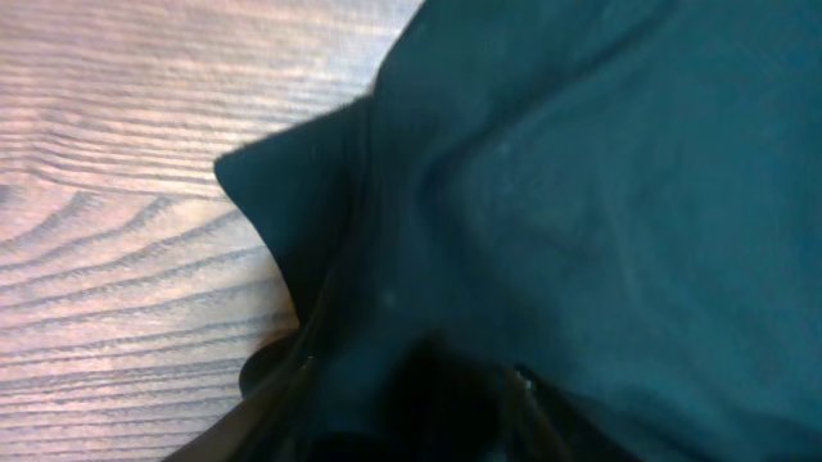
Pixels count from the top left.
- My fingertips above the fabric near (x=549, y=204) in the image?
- No.
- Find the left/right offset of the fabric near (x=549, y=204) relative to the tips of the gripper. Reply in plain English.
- Laterally, the fabric near (x=549, y=204) lies away from the gripper tips by 5.7 centimeters to the right.
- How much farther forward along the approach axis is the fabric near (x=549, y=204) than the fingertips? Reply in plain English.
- To be level with the fabric near (x=549, y=204), the gripper must still advance 9.0 centimeters.
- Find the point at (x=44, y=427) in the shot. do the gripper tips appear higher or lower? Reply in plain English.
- In the shot, the gripper tips appear higher than the point at (x=44, y=427).
